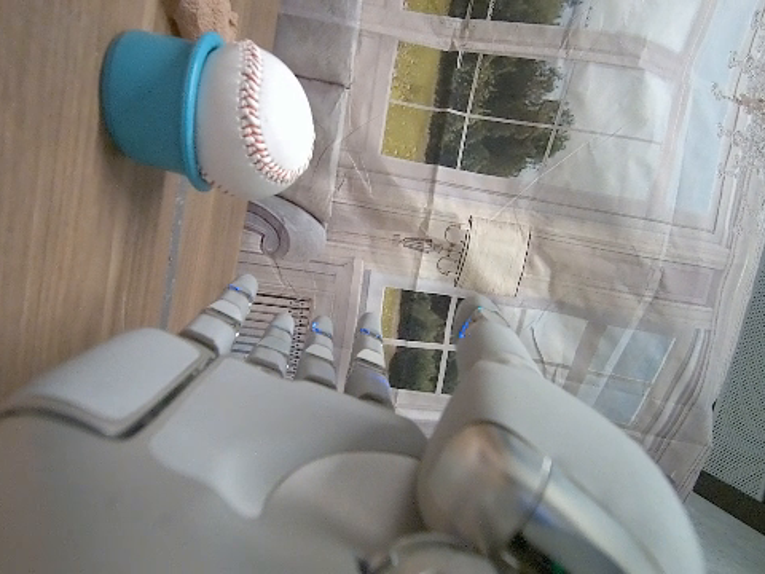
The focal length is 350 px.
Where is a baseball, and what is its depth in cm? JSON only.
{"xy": [255, 120], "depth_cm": 16.6}
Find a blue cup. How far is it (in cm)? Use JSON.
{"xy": [152, 66], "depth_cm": 16.4}
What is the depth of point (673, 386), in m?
0.625
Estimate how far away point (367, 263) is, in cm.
59.3
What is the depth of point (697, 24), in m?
0.513
